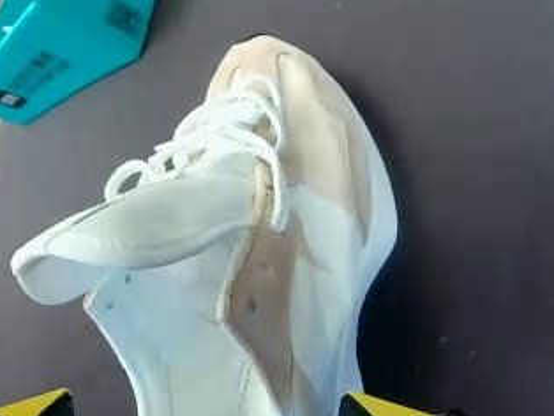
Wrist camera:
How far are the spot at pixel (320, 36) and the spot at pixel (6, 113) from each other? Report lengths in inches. ~21.4 inches
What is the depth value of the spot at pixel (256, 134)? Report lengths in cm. The camera is 16.2 centimeters from the spot at pixel (256, 134).
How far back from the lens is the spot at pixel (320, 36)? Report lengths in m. Looks like 0.260 meters.
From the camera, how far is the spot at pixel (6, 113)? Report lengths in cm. Around 49.9 centimeters.
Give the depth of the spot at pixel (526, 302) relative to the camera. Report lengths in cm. About 15.6 centimeters.
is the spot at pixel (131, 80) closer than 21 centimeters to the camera No
